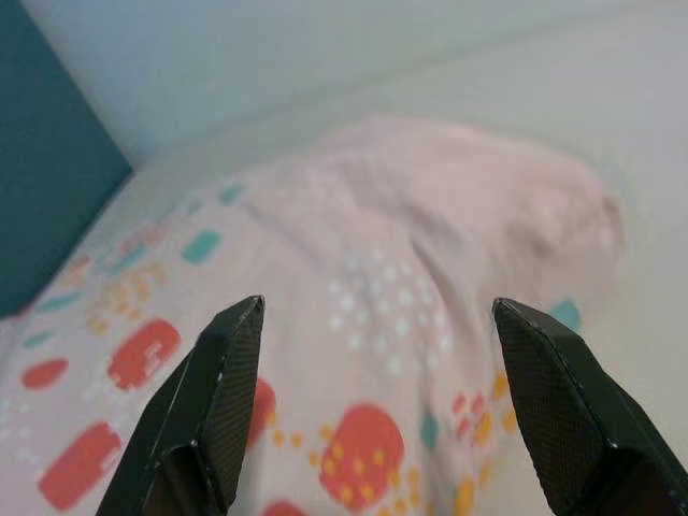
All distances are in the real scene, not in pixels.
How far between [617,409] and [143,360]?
18.7 centimetres

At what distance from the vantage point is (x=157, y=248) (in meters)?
0.271

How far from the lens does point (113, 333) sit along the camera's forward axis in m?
0.215

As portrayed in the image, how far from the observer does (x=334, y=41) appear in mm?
762

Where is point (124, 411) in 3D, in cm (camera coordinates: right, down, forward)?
(-9.2, 6.7, 18.3)

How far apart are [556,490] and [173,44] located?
34.12 inches

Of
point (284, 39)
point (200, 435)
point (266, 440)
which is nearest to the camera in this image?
point (200, 435)

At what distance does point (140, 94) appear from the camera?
31.19 inches

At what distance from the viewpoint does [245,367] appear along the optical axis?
0.315 feet

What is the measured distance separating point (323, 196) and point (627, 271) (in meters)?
0.200

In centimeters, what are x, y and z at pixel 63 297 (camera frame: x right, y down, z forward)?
(-16.6, 2.6, 26.0)

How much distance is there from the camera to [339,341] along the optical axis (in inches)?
7.37

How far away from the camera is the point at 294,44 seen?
76.2 centimetres

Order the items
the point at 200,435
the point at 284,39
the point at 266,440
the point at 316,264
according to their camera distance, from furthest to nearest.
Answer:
the point at 284,39
the point at 316,264
the point at 266,440
the point at 200,435

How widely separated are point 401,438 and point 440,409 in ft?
0.064

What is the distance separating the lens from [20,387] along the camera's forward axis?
20.6 centimetres

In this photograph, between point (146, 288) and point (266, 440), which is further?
point (146, 288)

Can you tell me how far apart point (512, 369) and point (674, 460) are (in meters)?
0.040

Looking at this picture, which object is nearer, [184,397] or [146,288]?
[184,397]

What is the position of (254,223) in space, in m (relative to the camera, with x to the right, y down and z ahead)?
(-0.053, -0.019, 0.267)

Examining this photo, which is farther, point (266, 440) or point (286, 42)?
point (286, 42)

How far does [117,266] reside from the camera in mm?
269

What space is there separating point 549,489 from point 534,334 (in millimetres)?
30
